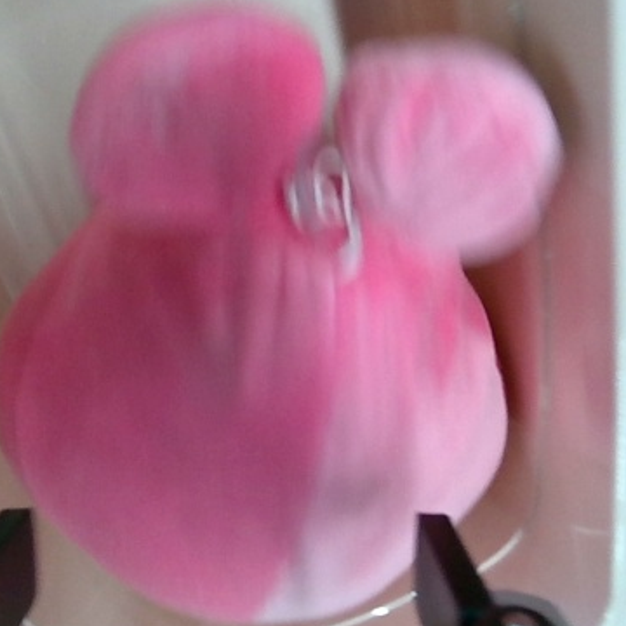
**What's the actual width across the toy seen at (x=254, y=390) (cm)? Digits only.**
13.8

